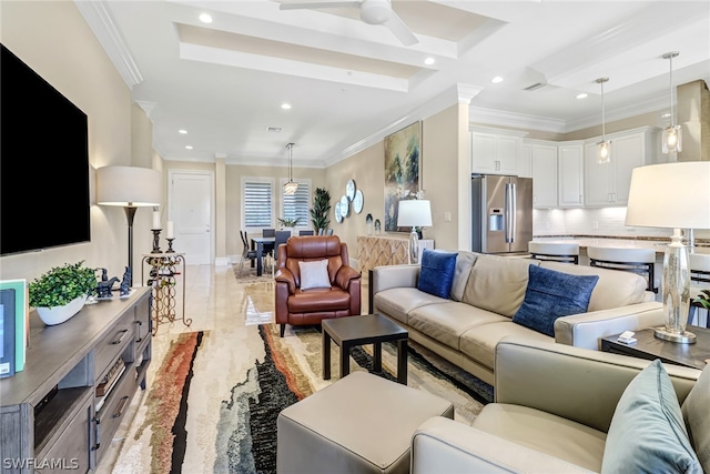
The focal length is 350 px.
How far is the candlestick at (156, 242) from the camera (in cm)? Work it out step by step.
Endpoints: (156, 228), (156, 253)
Real size ≈ 27.4 cm
Size in pixels = 253 - 228 = 25 px
Distance = focal length × real size / size in pixels = 350 × 27.4 / 25 = 383.6 cm
